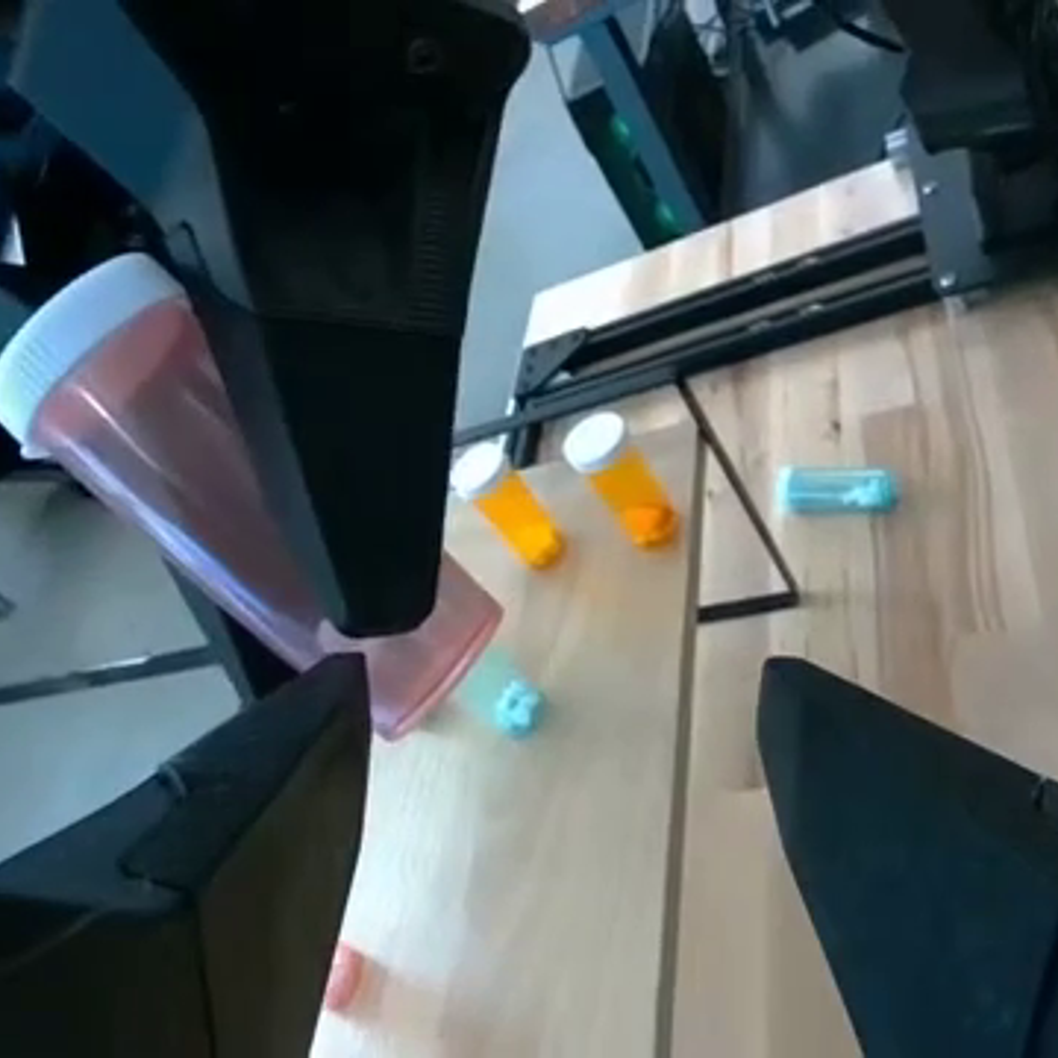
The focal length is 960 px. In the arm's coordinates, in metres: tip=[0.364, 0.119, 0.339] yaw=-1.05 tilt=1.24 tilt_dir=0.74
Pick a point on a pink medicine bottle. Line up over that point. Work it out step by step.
Pink medicine bottle: at (183, 486)
Where the gripper would land: below the picture
Offset right in the picture: about -0.032 m
Offset up in the picture: about 0.019 m
Picture right, in the arm's axes = (cos(yaw), sin(yaw)) = (cos(-1.05), sin(-1.05)) = (0.498, -0.867)
Picture up, in the arm's axes = (-sin(yaw), cos(yaw)) = (0.867, 0.498)
Move = offset right * picture right + offset up * picture up = -0.032 * (0.498, -0.867) + 0.019 * (0.867, 0.498) = (0.001, 0.037) m
Goal = tip + move = (0.364, 0.119) + (0.001, 0.037) = (0.365, 0.156) m
Length of the move = sqrt(0.001^2 + 0.037^2) = 0.037 m
Lined up to begin with (within 0.02 m)? 0.037 >= 0.02, so no
